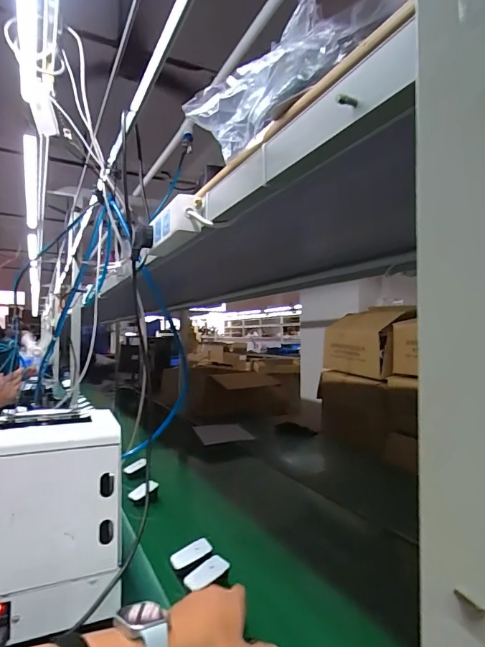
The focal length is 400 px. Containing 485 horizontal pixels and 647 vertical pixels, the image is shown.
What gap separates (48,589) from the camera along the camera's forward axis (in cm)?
54.0

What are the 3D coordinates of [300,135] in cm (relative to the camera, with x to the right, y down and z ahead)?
(4.9, -15.9, 33.8)

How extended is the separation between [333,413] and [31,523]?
1.865 metres

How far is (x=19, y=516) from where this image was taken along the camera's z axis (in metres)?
0.531

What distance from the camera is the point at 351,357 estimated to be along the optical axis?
6.700 ft

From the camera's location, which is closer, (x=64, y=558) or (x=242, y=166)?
(x=242, y=166)

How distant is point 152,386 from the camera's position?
8.526 feet

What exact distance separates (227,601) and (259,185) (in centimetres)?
43.8

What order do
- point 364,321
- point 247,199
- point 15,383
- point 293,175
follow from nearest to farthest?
point 293,175
point 247,199
point 15,383
point 364,321

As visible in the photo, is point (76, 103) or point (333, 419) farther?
point (333, 419)

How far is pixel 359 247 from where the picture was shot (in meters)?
0.897

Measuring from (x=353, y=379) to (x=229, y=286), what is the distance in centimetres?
94.6

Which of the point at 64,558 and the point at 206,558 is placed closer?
the point at 64,558

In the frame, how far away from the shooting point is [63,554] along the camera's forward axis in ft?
1.805

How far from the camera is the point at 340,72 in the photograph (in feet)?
0.947

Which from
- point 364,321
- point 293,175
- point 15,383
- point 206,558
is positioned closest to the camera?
point 293,175

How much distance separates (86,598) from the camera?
555 mm

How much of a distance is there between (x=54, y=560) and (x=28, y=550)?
0.120 feet

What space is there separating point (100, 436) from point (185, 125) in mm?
1191

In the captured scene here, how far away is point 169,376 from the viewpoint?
2.431 metres

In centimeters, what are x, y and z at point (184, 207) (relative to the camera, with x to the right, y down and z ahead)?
(-7.5, -15.1, 52.3)

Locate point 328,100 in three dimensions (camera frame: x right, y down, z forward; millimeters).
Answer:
(65, -170, 305)

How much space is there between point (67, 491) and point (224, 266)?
2.802 feet
